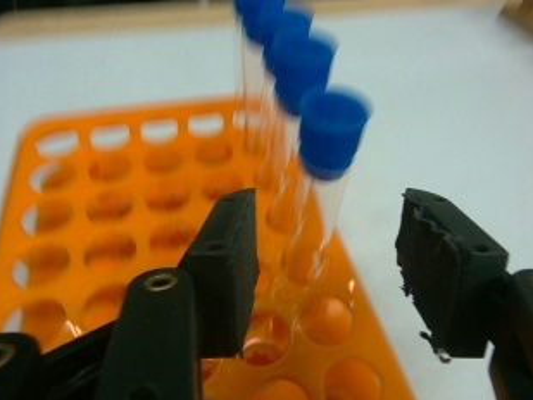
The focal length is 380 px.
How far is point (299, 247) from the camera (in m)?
0.136
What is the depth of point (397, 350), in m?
0.170
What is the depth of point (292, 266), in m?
0.139
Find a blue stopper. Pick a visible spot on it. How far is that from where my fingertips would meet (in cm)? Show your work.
Where the fingertips would meet: pixel (328, 214), depth ≈ 11.2 cm
Blue stopper: pixel (337, 112), depth ≈ 8.9 cm
Ahead = object depth - fingertip depth = 8.9 - 11.2 = -2.3 cm
Right of the fingertips ≈ 0.0 cm
Down from the fingertips ≈ -2.4 cm
Total distance = √(ahead² + right² + down²) = √((-2.3)² + 0.0² + (-2.4)²) = 3.3 cm
